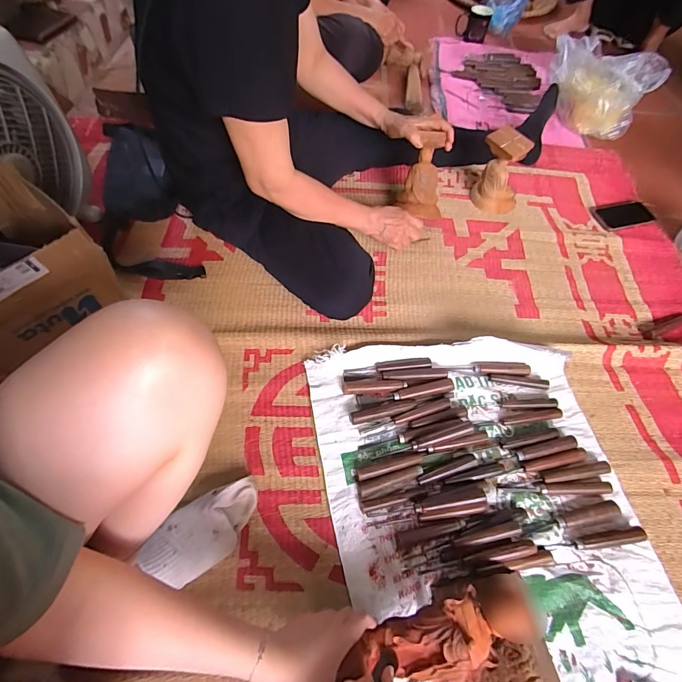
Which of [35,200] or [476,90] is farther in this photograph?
[476,90]

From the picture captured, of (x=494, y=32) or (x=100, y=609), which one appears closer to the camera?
(x=100, y=609)

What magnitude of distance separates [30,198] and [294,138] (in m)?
0.57

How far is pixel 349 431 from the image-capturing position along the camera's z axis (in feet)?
2.11

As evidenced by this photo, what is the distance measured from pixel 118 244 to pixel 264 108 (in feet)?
1.49

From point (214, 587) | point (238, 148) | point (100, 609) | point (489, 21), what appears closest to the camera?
point (100, 609)

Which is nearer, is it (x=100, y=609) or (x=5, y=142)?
(x=100, y=609)

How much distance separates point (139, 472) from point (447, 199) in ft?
3.09

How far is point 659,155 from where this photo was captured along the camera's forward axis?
1.26 meters

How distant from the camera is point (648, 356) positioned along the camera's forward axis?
0.74 meters

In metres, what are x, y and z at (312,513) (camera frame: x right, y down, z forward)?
(-0.044, 0.267, 0.580)

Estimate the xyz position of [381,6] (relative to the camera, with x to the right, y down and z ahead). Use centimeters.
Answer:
(12.9, -106.6, 119.6)

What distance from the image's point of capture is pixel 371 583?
20.95 inches

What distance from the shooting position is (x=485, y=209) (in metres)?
0.96

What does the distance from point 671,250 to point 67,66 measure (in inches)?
64.59

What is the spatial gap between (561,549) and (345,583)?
329 mm

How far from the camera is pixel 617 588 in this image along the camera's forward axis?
539 millimetres

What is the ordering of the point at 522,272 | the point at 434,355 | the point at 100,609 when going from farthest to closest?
1. the point at 522,272
2. the point at 434,355
3. the point at 100,609

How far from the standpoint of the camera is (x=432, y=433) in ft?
2.05

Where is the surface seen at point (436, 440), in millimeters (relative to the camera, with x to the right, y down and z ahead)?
(158, 164, 619)

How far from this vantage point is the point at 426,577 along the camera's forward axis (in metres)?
0.54

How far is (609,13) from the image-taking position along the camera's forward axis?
4.882ft

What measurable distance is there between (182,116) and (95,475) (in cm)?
59.9
